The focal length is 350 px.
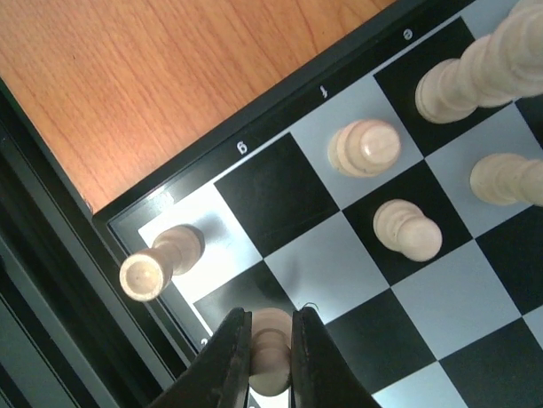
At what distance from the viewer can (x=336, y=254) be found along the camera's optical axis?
119 mm

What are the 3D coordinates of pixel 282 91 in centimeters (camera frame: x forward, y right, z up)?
(11.4, 0.4, 3.7)

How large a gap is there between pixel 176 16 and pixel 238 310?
11.0 cm

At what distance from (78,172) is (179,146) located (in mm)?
44

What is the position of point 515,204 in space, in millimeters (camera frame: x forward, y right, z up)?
(112, 79, 0)

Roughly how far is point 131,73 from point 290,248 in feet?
0.30

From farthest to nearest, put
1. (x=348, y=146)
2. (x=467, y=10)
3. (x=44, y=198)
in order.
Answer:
(x=44, y=198) → (x=467, y=10) → (x=348, y=146)

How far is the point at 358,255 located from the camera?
11.9cm

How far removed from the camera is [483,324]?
0.386 feet

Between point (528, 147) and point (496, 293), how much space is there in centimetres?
4.9

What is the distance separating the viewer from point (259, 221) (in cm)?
12.0

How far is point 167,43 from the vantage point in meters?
0.13

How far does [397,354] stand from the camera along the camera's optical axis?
0.12m

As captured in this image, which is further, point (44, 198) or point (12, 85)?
point (44, 198)

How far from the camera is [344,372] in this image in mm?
60

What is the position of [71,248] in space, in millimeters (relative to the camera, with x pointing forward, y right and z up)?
(171, -99, -22)

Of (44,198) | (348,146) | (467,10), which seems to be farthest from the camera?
(44,198)

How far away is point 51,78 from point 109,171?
0.141 feet

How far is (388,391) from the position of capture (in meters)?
0.12

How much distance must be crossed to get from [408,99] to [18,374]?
20.4cm

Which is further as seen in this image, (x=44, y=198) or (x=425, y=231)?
(x=44, y=198)

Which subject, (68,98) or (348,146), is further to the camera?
(68,98)

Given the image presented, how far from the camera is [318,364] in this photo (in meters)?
0.06
